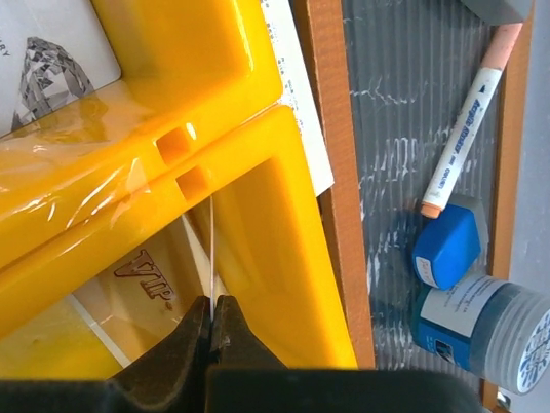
Q1. The blue eraser at 455,236 width?
A1. 5.9 cm

Q2. Guess how far the blue eraser at 455,236 is from the lens.
A2. 26.7 cm

Q3. How far is it from the blue eraser at 455,236 over to the marker at 494,62?
A3. 10.4 cm

